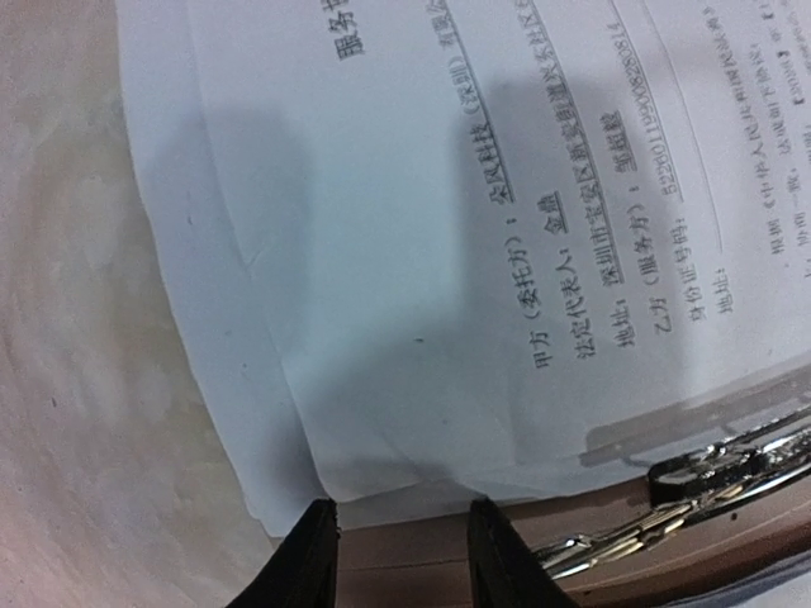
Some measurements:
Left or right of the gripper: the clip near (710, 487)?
right

